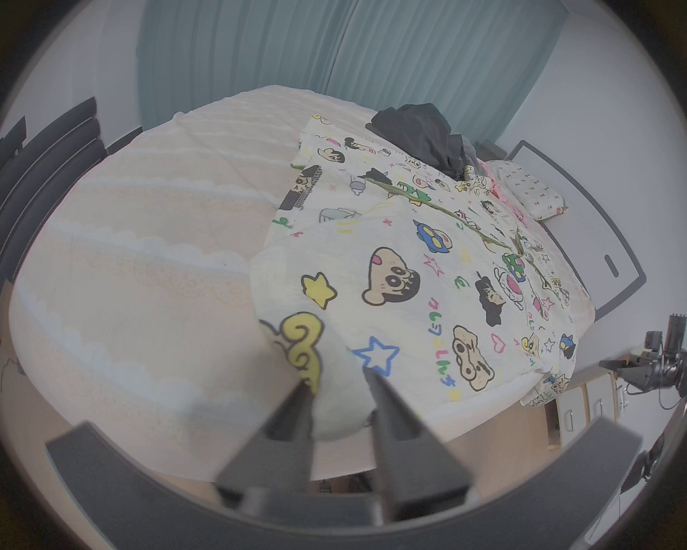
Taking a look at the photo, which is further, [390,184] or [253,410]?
[390,184]

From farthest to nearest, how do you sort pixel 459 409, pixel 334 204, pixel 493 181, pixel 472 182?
pixel 493 181 → pixel 472 182 → pixel 334 204 → pixel 459 409

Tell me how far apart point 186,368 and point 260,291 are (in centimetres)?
5.6

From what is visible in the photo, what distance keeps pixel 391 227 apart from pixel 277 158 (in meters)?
0.165

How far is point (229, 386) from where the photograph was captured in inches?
2.73

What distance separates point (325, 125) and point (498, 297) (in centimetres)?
39.0

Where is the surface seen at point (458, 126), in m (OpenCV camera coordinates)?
(1.086, -1.393, 1.260)

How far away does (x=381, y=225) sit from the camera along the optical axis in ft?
0.491

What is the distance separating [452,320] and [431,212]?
0.451 ft

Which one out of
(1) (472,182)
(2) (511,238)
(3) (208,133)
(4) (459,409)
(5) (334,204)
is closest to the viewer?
(4) (459,409)

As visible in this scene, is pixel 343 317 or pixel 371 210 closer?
pixel 343 317

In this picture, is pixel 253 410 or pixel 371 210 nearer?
pixel 253 410

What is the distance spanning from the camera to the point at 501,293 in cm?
17.4

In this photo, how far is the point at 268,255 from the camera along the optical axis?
0.364 feet

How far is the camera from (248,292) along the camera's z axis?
3.82 inches

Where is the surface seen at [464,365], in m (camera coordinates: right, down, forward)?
(0.088, 0.065, 0.111)

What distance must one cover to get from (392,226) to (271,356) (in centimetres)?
13.3

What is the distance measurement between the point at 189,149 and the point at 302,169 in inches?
6.19

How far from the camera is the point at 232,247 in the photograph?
4.35 inches

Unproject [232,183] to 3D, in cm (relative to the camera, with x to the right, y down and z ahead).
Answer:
(-10.4, -8.7, 14.8)

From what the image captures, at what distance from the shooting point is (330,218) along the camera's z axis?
0.491ft

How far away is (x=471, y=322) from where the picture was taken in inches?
5.24

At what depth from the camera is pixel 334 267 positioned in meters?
0.118
